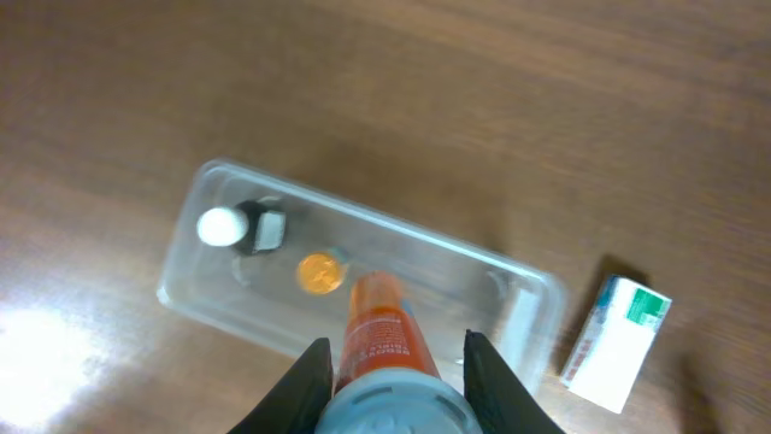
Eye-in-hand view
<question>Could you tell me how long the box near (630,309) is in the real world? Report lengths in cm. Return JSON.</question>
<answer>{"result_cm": 12.2}</answer>
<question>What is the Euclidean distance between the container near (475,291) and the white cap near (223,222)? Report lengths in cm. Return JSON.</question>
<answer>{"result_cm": 25.6}</answer>
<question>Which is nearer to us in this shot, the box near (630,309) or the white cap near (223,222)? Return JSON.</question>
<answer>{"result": "white cap"}</answer>
